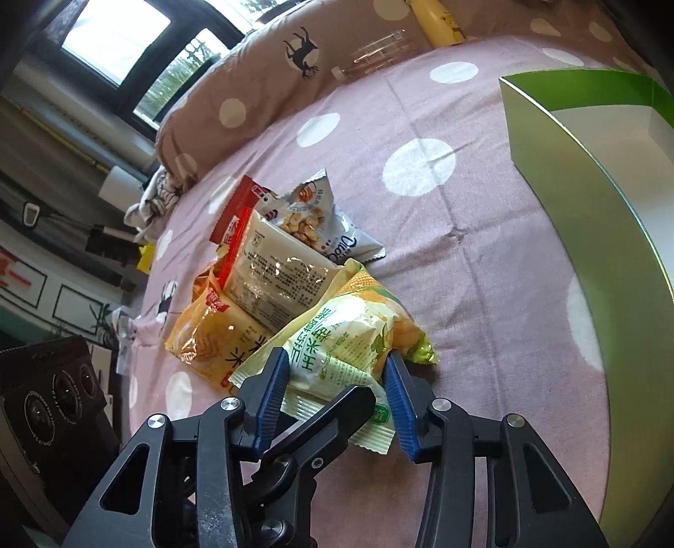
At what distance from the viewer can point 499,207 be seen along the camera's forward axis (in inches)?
5.54

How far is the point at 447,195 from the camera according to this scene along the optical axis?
0.166 m

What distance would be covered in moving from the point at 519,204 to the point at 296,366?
0.166 metres

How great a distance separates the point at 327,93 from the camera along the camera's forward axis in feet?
1.233

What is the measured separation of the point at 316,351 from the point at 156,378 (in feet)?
1.055

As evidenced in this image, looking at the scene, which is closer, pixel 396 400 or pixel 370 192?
pixel 396 400

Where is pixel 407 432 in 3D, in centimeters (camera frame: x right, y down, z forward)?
(2.3, 4.6, 7.2)

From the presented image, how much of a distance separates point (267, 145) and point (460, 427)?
437mm

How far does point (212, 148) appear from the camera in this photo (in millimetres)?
493

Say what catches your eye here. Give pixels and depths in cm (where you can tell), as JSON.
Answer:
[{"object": "yellow rice-cracker bag", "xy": [211, 337], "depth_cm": 17.1}, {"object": "green-and-yellow corn snack bag", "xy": [350, 337], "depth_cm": 11.2}, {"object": "green box", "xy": [598, 219]}, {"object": "white-and-blue puff bag", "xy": [324, 228], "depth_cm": 16.9}]

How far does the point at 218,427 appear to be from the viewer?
0.065 m

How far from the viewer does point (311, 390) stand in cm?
11.1

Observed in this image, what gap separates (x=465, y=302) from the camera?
0.439 ft

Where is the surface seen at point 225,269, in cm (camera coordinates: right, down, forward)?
(-8.0, -1.4, 17.8)

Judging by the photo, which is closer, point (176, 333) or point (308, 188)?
point (308, 188)

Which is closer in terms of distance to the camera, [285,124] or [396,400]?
[396,400]

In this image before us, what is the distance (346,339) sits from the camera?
112mm

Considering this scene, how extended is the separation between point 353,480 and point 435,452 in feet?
0.295
